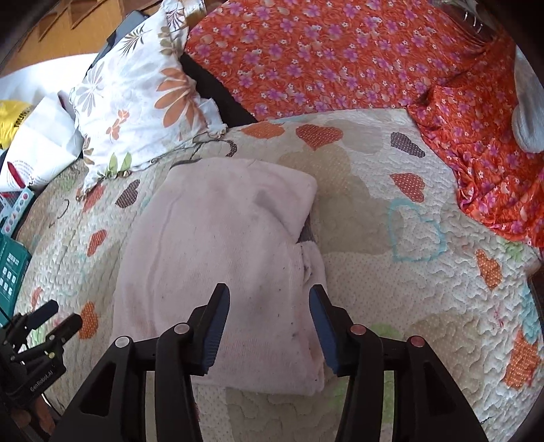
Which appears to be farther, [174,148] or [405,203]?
[174,148]

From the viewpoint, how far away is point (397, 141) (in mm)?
304

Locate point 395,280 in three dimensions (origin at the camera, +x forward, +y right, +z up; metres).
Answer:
(0.183, 0.131, -0.048)

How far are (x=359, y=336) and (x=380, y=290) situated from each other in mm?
137

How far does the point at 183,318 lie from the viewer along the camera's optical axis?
0.146 metres

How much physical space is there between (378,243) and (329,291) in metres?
0.081

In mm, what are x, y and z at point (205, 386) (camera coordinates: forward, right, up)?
(143, -56, -134)

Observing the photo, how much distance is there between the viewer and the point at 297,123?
0.387 meters

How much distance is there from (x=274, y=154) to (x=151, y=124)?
283 mm

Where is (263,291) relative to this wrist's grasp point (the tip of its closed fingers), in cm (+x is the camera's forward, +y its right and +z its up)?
(2.2, -0.5, -0.6)

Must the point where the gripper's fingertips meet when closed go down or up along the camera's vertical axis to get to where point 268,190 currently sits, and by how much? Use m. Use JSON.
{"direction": "up", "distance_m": 0.084}

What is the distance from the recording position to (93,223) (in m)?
0.338

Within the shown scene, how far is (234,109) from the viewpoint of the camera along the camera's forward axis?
0.437 metres

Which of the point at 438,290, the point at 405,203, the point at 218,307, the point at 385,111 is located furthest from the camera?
the point at 385,111

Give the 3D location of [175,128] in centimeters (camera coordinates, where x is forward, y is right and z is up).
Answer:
(37.4, -19.9, 22.6)

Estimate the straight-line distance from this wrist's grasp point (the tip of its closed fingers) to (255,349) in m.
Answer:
0.046

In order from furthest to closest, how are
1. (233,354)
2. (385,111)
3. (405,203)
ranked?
(385,111) → (405,203) → (233,354)

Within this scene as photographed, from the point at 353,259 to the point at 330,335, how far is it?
0.148m

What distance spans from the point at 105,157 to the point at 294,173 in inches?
19.14

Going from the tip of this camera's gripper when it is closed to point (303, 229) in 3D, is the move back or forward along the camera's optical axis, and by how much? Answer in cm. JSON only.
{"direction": "forward", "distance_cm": 6.0}

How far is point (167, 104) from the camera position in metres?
0.336

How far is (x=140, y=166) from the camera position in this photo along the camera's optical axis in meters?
0.404

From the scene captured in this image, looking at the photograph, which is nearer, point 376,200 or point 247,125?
point 376,200

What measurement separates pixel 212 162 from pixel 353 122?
0.291 metres

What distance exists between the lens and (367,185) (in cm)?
26.0

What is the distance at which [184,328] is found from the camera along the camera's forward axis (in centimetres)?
7.2
